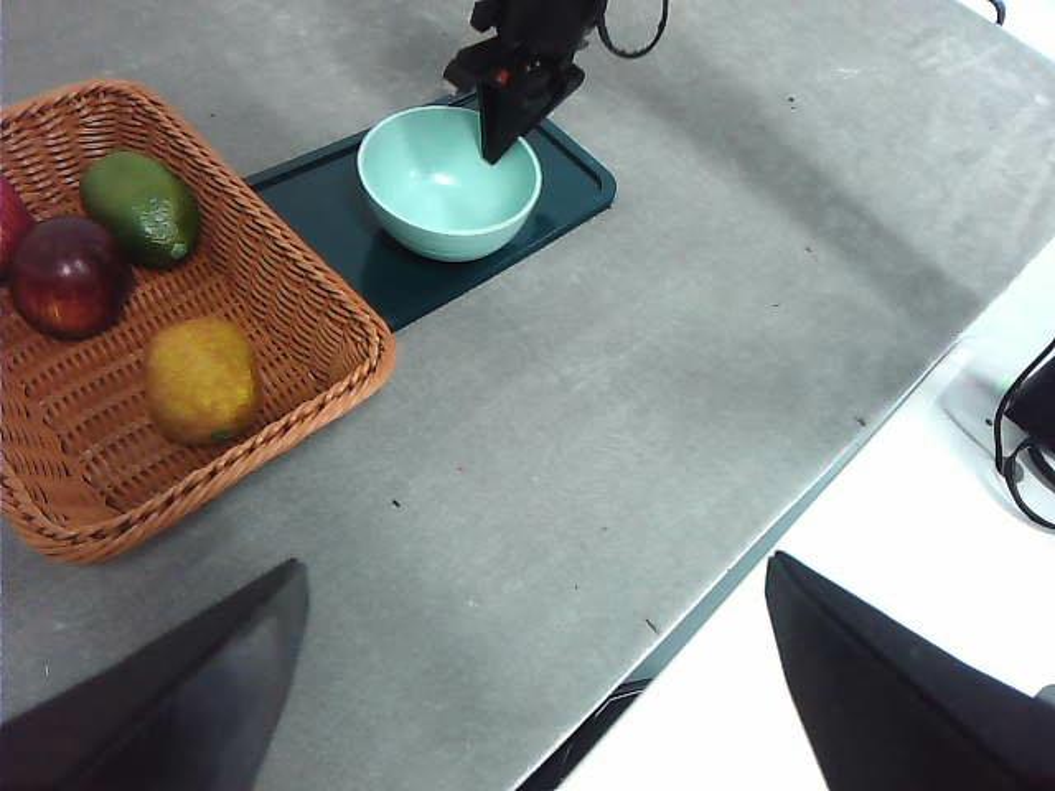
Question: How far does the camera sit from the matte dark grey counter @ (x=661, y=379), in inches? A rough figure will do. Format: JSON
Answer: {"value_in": 20}

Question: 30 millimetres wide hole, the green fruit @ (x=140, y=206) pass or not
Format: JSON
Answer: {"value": false}

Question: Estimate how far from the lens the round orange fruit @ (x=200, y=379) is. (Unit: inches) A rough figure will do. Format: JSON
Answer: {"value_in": 15}

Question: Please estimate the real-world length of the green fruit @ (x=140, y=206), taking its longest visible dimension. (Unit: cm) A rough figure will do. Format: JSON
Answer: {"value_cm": 7}

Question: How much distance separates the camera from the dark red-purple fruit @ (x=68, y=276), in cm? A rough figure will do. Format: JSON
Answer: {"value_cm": 40}

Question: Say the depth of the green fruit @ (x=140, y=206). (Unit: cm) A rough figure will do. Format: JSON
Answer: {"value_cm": 43}

